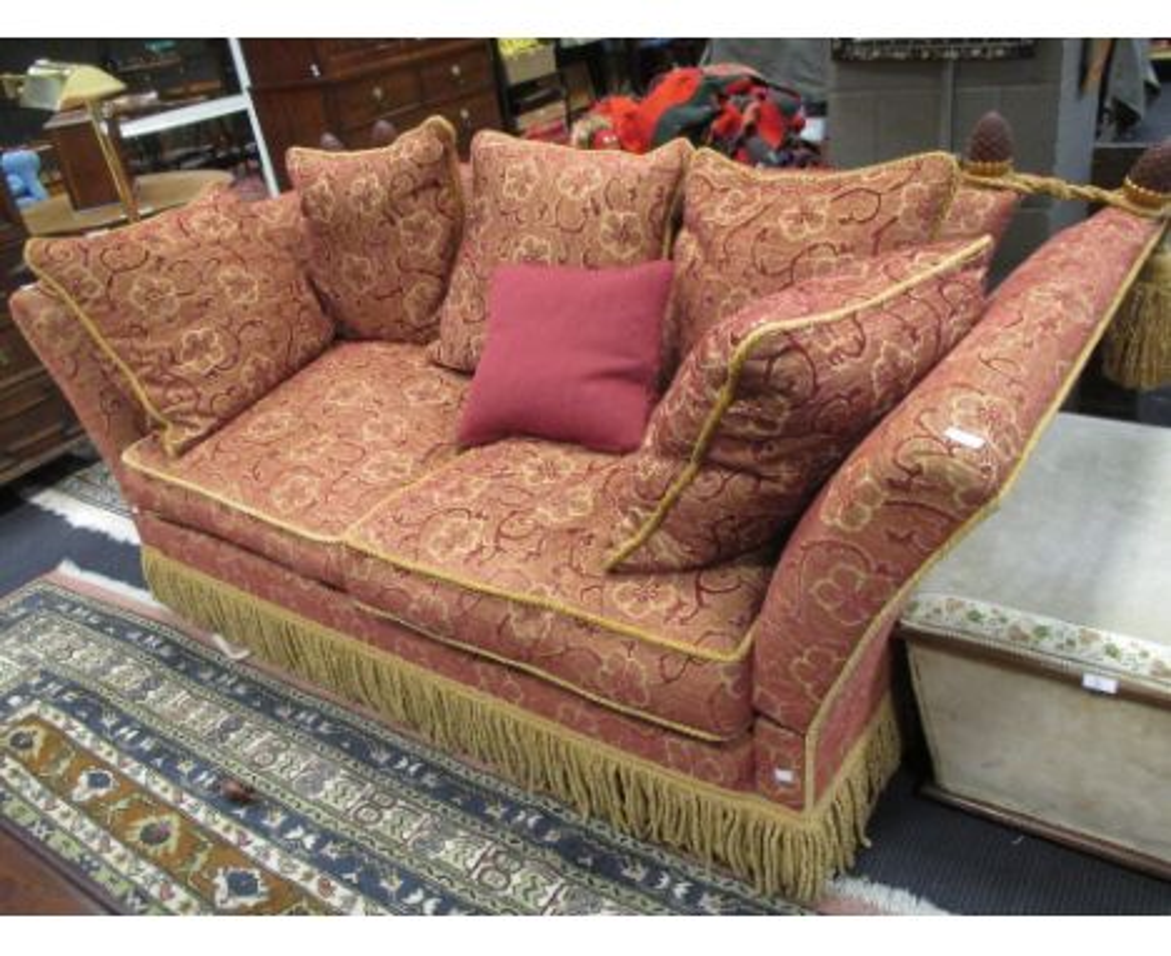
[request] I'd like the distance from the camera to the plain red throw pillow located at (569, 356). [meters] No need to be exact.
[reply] 2.76 m
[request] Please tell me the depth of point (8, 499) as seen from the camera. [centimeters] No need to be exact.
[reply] 413 cm
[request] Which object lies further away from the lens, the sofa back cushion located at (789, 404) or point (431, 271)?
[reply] point (431, 271)
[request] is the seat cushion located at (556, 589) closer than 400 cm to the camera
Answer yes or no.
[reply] yes
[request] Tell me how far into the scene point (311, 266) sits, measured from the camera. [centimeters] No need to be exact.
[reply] 342 cm
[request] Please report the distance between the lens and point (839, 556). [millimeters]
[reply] 2077 mm
